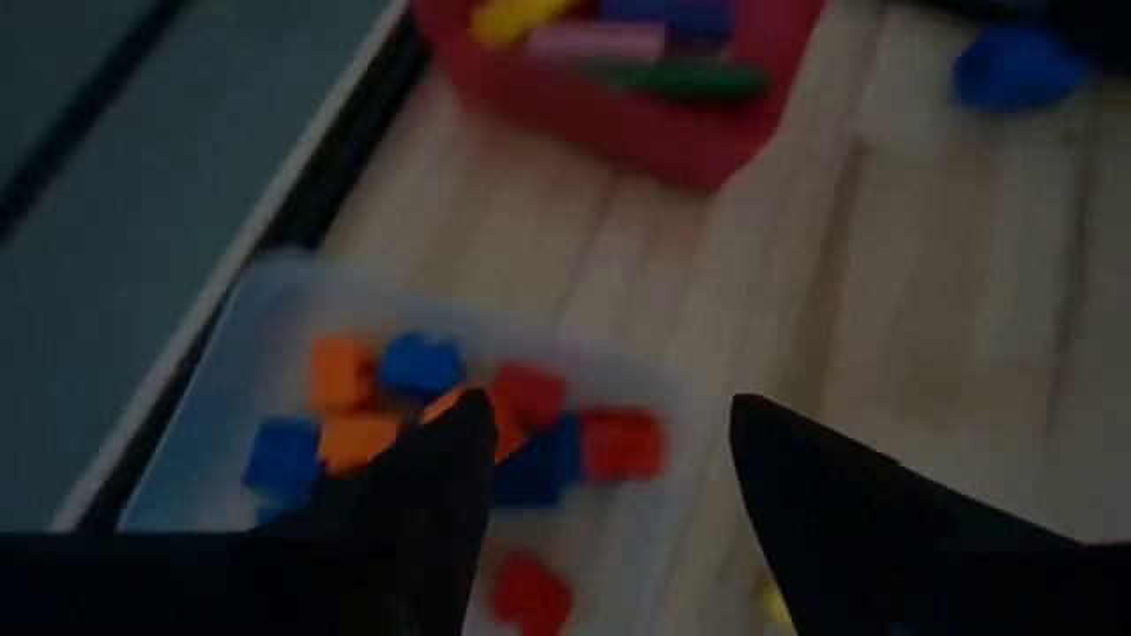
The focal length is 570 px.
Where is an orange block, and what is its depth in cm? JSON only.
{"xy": [343, 389], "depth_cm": 24.3}
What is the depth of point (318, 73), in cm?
124.2
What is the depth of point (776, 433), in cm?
8.9
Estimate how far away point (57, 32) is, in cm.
129.6
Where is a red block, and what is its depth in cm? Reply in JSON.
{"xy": [527, 387], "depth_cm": 24.7}
